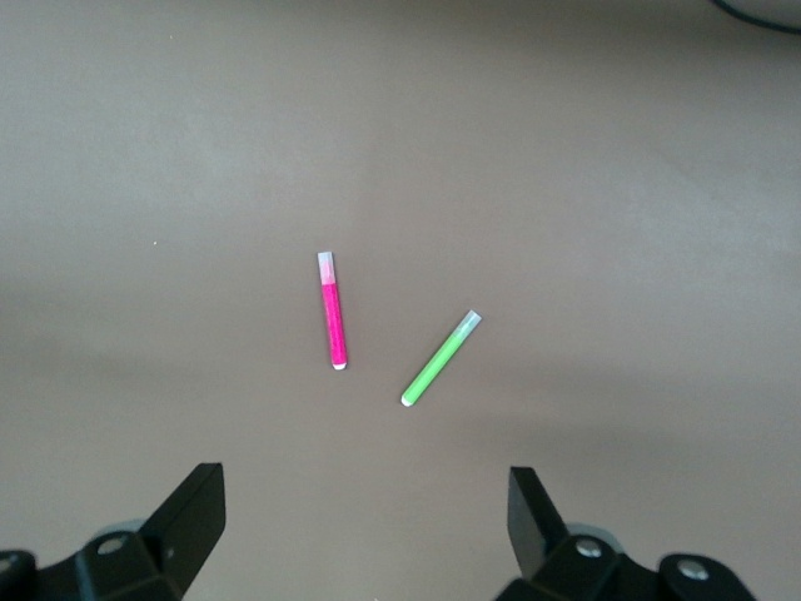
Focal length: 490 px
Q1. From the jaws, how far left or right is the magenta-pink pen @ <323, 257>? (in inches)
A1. Left 2.9 inches.

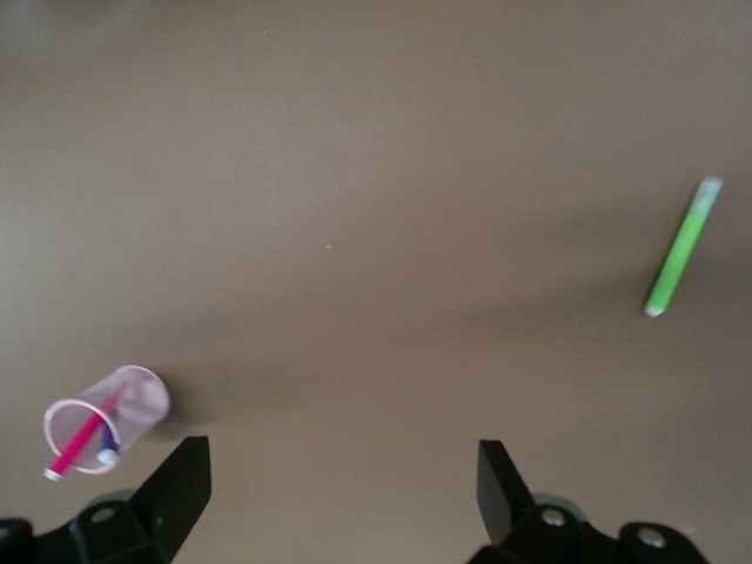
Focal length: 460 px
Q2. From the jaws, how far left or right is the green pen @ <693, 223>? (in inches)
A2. Right 11.9 inches.

